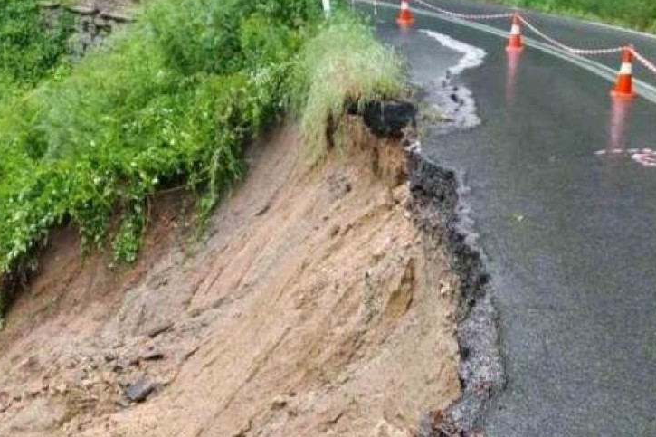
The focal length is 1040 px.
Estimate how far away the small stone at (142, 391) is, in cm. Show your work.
Endpoints: (125, 398), (155, 382)
True span ≈ 24.0 cm
Apparent span = √((155 - 125)² + (398 - 382)²) = 34 px
Depth = focal length × true span / apparent span = 1040 × 24.0 / 34 = 734.1 cm
